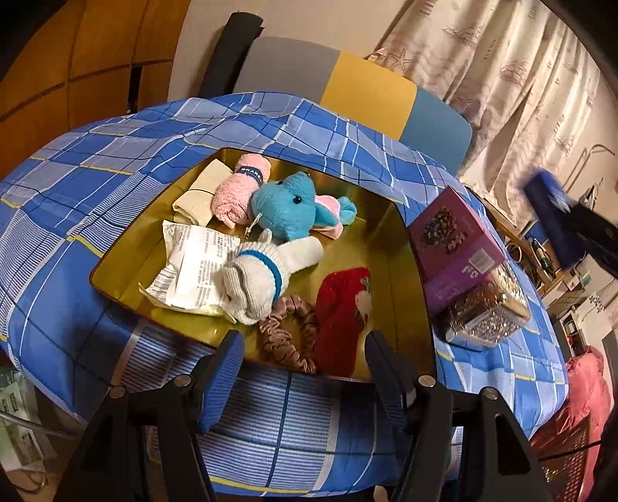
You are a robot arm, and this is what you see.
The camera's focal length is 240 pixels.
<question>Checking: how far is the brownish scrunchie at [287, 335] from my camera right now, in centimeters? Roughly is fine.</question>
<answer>18 cm</answer>
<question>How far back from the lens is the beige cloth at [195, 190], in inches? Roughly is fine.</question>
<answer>10 in</answer>
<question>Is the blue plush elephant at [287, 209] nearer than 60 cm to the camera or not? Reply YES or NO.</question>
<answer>YES</answer>
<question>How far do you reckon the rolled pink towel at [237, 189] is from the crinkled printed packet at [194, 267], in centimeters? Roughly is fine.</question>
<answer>11 cm</answer>
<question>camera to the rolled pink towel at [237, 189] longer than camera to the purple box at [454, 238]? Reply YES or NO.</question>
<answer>YES</answer>
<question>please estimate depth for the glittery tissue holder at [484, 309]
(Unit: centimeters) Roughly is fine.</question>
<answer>20 cm</answer>
